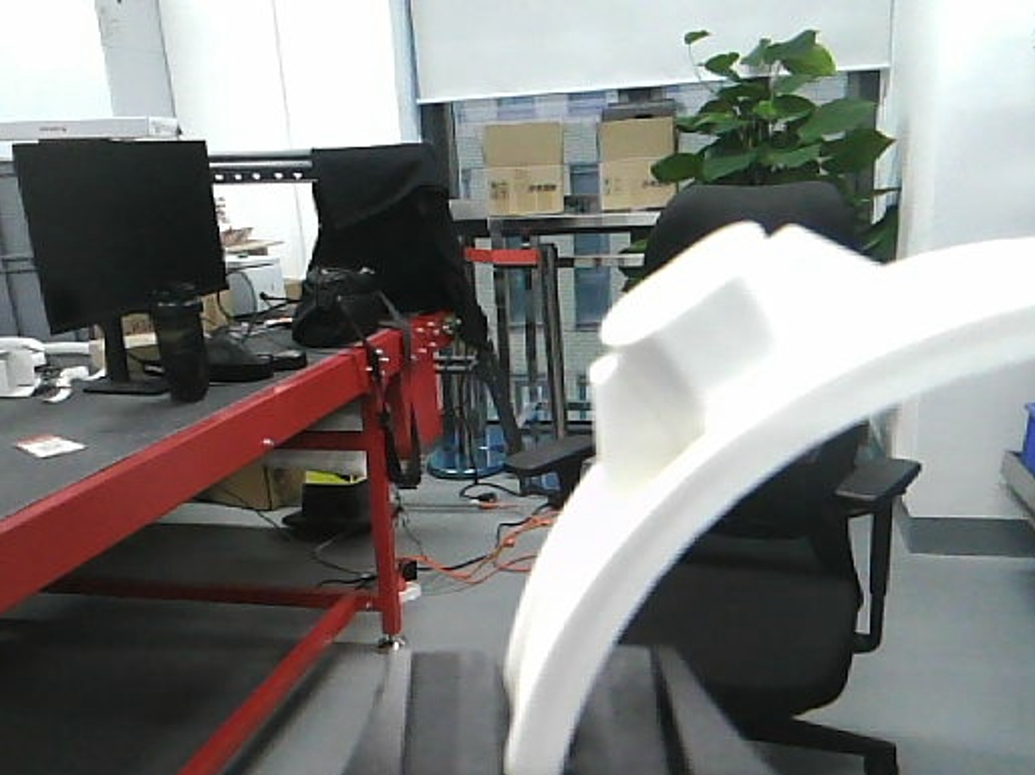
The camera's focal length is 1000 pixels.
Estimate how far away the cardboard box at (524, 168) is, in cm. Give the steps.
Real size ≈ 28.8 cm
Endpoints: (524, 123), (524, 214)
Size in pixels = 214 − 123 = 91 px
Distance from the camera = focal length × real size / size in pixels = 1000 × 28.8 / 91 = 316.5 cm
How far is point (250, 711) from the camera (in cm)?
200.5
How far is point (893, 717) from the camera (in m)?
2.07
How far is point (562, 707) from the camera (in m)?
0.08
